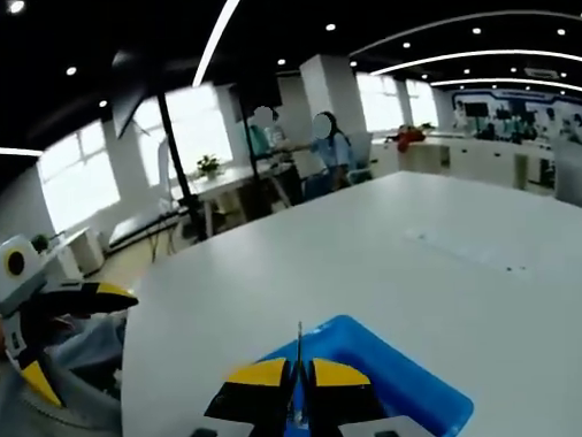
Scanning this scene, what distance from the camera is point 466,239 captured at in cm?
39.9

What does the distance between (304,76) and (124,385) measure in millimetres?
4452

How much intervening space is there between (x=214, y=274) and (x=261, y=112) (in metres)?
1.476

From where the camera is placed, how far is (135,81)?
578 millimetres

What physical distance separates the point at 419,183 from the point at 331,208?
0.390 m

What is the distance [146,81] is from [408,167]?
2938 mm

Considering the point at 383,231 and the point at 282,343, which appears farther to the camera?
the point at 383,231

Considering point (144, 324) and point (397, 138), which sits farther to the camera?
point (397, 138)

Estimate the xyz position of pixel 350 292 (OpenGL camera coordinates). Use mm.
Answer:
(90, -111, -348)

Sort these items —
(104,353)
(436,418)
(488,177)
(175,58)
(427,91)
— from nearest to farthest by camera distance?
(436,418), (104,353), (488,177), (175,58), (427,91)

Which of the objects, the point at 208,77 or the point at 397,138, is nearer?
the point at 397,138

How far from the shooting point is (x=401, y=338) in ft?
0.786

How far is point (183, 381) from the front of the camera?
0.770 feet

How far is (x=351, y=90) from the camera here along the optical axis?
3.619m

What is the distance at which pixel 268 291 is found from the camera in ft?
1.305

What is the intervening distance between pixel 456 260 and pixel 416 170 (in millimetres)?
2811

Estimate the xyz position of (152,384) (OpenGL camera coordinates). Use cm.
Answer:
(-18.8, -21.4, -22.8)

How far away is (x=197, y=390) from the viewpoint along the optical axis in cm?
22.0

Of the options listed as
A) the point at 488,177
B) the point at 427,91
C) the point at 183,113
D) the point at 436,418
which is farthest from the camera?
the point at 427,91

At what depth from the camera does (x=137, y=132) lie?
347.8 centimetres

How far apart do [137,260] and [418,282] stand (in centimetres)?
356.4

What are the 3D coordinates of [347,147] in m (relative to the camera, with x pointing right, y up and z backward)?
(0.524, 0.667, -2.165)

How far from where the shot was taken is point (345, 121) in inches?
145.12
